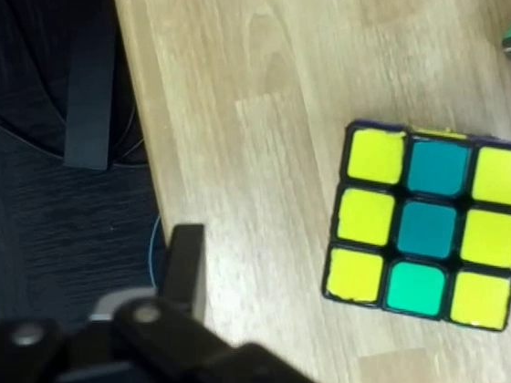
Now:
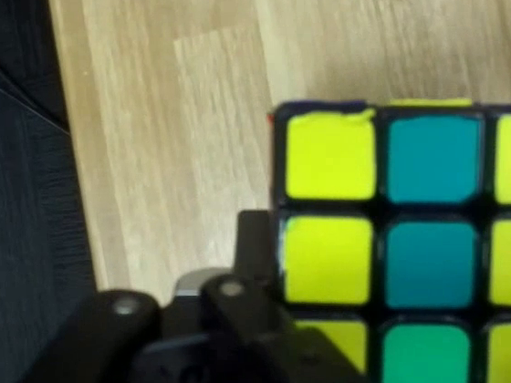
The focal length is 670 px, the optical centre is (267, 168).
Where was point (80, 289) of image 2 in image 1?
[53, 298]
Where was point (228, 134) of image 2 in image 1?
[279, 169]
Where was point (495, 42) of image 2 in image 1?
[473, 99]
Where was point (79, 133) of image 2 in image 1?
[160, 172]
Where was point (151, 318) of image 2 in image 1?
on the gripper
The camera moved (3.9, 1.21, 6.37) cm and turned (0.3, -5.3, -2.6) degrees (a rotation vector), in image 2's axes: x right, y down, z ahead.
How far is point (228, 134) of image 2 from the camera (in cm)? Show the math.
In image 1: (279, 169)
Lens distortion: small
Corrected for the turn = (279, 169) rotated by (-0.3, 5.3, 2.6) degrees = (341, 174)
Shift in x = 341 - 228 = 113 px
Pixels from centre = 341 - 267 = 74 px
Depth = (focal length * move right - pixels from centre * move ahead) / shift = (670 * 3.9 - 74 * 6.37) / 113 = (2613 - 471.38) / 113 = 2141.62 / 113 = 19.0 cm
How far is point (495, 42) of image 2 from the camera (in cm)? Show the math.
In image 1: (473, 99)
Lens distortion: small
Corrected for the turn = (473, 99) rotated by (-0.3, 5.3, 2.6) degrees = (546, 111)
Shift in y = 111 - 42 = 69 px
Pixels from centre = 111 - 168 = -57 px
Depth = (focal length * move down - pixels from centre * move ahead) / shift = (670 * 1.21 - (-57) * 6.37) / 69 = (810.7 - (-363.09)) / 69 = 1173.79 / 69 = 17.0 cm
